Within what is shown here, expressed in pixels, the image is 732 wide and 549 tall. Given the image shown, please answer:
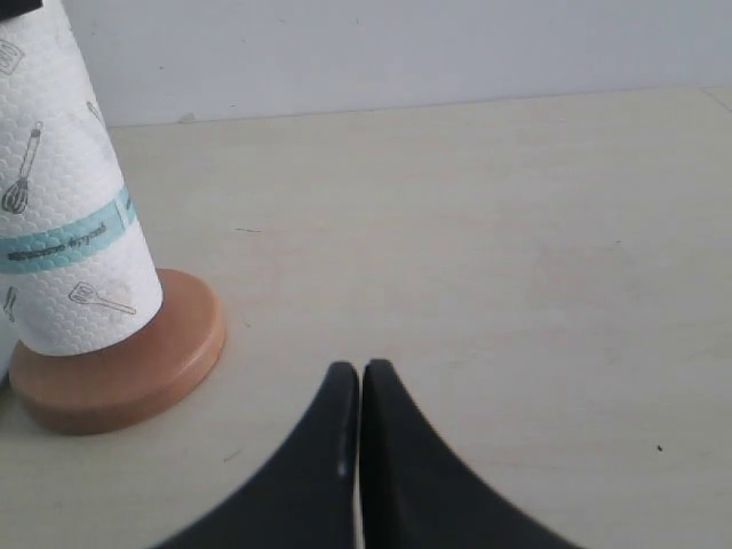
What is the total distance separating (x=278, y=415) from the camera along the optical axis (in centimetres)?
31.9

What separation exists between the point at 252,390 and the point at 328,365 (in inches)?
1.87

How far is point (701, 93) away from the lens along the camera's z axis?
2.026 feet

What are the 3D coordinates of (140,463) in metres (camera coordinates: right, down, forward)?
(-0.119, 0.113, 0.302)

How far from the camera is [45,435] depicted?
0.322 metres

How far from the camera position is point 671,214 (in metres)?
0.443

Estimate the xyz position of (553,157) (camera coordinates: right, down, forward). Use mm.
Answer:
(177, -88, 533)

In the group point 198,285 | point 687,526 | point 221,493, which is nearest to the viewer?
point 687,526

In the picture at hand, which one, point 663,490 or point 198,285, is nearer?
point 663,490

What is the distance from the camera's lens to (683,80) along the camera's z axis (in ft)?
2.067

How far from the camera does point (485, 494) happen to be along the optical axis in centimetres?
7.1

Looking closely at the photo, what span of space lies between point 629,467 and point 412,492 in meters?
0.252

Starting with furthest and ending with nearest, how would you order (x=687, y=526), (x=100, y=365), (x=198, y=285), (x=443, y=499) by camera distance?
(x=198, y=285), (x=100, y=365), (x=687, y=526), (x=443, y=499)

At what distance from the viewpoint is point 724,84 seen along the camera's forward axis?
0.632 m

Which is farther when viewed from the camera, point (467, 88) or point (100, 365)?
point (467, 88)

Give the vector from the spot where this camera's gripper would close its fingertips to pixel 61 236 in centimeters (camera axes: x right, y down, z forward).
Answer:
(-13.9, -3.9, 14.2)

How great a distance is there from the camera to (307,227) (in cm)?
47.1

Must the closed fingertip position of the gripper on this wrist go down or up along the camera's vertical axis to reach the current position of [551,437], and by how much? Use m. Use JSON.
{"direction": "down", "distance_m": 0.064}

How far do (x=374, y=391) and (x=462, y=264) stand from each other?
321mm

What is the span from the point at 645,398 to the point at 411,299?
152 millimetres

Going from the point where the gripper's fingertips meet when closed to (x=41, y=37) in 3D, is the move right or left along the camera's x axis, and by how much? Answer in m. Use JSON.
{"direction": "left", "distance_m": 0.125}

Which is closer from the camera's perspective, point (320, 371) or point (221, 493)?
point (221, 493)

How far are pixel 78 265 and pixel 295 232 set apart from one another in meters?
0.209

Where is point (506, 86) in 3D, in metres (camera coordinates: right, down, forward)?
(0.160, -0.186, 0.638)

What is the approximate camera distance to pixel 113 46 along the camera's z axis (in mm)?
620

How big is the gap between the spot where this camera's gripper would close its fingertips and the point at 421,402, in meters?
0.207

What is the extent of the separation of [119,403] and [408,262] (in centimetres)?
21.4
